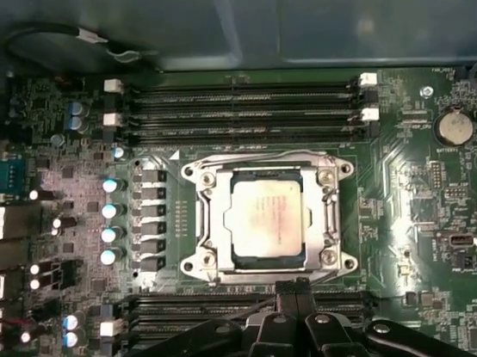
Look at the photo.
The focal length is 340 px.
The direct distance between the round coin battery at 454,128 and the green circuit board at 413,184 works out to 4 centimetres.
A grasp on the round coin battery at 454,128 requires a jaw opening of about 2 centimetres.
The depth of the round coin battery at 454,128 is 20 centimetres.
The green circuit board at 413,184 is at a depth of 20 centimetres.
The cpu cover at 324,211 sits 20 centimetres from the camera.
